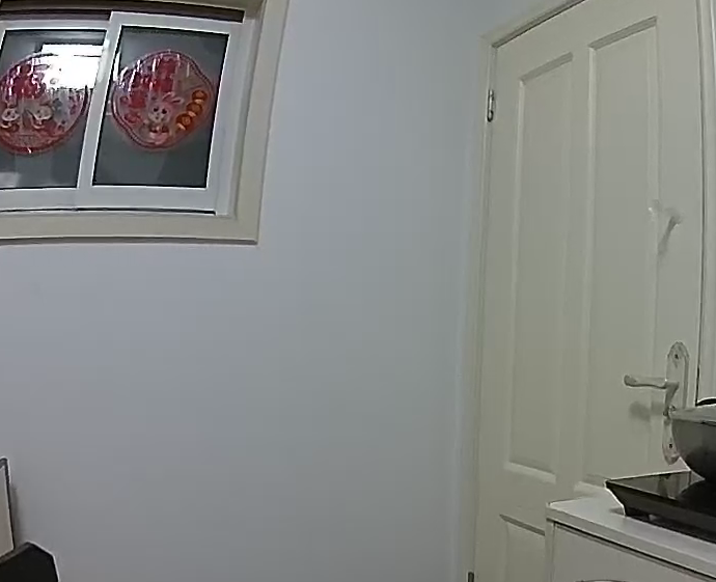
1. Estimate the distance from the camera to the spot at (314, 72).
1.92 meters
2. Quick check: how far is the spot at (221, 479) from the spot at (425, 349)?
0.73 meters
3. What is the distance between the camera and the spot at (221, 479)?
1.72 meters
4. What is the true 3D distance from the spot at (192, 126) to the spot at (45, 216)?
0.51 meters
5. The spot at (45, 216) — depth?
1.62 meters
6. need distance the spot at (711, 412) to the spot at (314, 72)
1.54 meters
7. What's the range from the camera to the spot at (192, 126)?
1.87 meters
